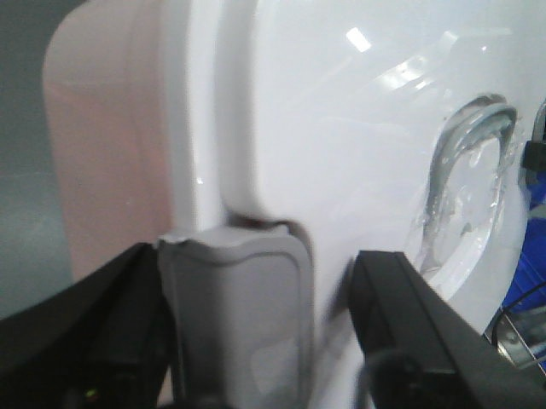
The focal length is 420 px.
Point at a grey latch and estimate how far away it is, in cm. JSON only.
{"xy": [234, 314], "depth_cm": 8.3}
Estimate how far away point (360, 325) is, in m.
0.10
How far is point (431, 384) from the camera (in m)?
0.07
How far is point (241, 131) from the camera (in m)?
0.08
